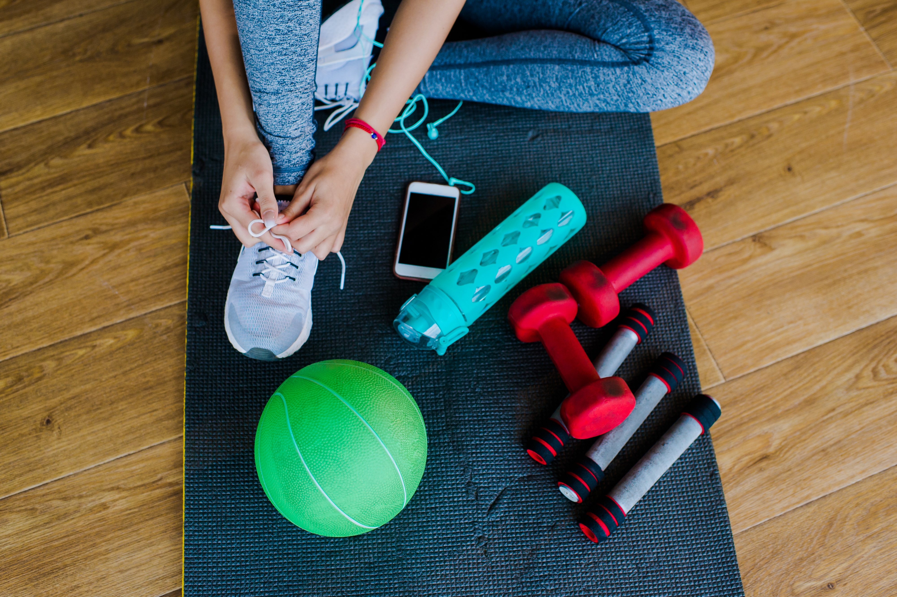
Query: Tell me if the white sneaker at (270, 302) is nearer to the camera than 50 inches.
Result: Yes
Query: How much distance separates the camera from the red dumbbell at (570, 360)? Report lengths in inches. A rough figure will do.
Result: It's about 30 inches away.
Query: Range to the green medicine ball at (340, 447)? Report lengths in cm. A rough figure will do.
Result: Maybe 65 centimeters.
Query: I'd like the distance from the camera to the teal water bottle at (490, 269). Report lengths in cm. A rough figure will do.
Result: Approximately 80 centimeters.
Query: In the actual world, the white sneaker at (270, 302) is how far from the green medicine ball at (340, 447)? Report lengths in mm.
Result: Best guess: 233 millimeters.
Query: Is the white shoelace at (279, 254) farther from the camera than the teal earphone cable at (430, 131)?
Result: No
